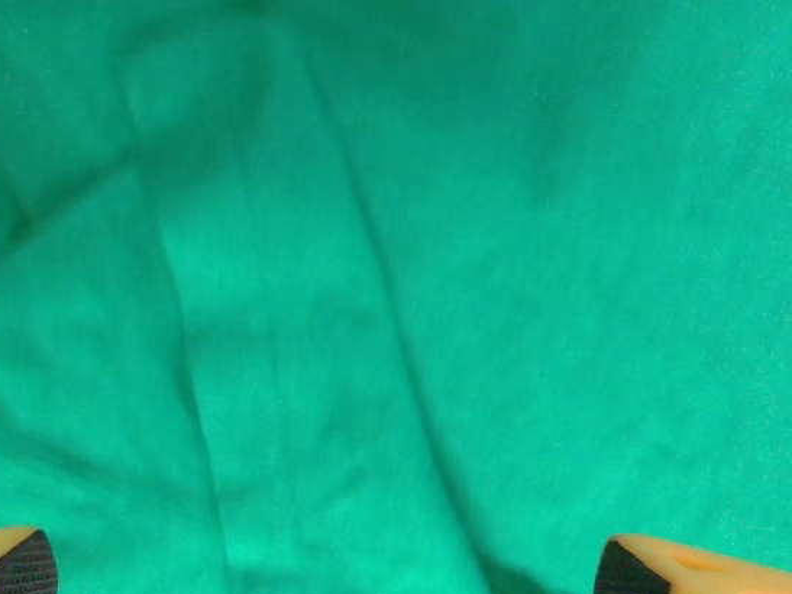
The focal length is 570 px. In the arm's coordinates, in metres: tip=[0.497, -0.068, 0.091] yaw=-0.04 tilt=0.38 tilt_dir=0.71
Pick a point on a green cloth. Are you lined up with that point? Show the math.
Green cloth: pixel (333, 312)
Going straight down, the gripper lands at: (253, 428)
Offset right in the image ≈ 0.023 m
Offset up in the image ≈ 0.032 m
Image right, in the arm's axes = (cos(yaw), sin(yaw)) = (cos(-0.04), sin(-0.04)) = (0.999, -0.040)
Image up, in the arm's axes = (-sin(yaw), cos(yaw)) = (0.040, 0.999)
Move = offset right × image right + offset up × image up = 0.023 × (0.999, -0.040) + 0.032 × (0.040, 0.999) = (0.024, 0.031) m
New position = tip + move = (0.497, -0.068) + (0.024, 0.031) = (0.521, -0.037) m
Length of the move = √(0.024² + 0.031²) = 0.039 m
Lined up (within 0.02 m)? 0.039 ≥ 0.02, so no
